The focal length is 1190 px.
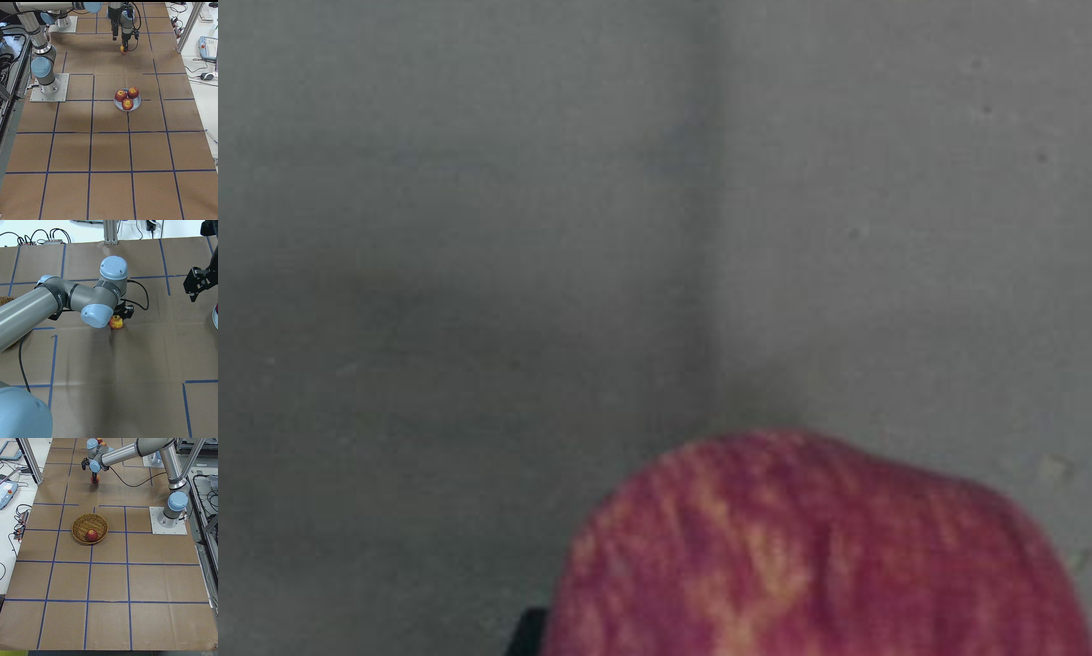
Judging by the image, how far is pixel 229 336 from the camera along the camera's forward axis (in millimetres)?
151

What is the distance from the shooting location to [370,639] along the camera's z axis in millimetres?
159

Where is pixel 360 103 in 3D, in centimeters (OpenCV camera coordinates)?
(-3.6, -2.8, 14.5)

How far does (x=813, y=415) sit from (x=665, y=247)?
0.03 m

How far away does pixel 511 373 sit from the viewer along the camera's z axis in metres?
0.15

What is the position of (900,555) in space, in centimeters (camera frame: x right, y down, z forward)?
(2.3, 2.2, 11.3)

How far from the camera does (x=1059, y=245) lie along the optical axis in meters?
0.15

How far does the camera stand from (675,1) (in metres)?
0.14

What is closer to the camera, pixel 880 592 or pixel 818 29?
pixel 880 592

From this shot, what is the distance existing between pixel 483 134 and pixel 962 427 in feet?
0.23

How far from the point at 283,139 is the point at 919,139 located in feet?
0.26

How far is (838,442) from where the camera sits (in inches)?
5.38

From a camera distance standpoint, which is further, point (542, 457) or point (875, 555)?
point (542, 457)

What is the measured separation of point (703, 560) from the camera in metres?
0.11

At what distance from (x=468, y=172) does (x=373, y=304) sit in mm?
21

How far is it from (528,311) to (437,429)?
2.0 centimetres

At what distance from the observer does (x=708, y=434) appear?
0.15 metres

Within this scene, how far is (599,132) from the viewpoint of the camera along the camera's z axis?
0.14 meters

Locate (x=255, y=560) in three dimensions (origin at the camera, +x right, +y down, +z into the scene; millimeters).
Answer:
(-53, 31, 157)

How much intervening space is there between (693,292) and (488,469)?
35 millimetres

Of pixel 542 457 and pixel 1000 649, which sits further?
pixel 542 457
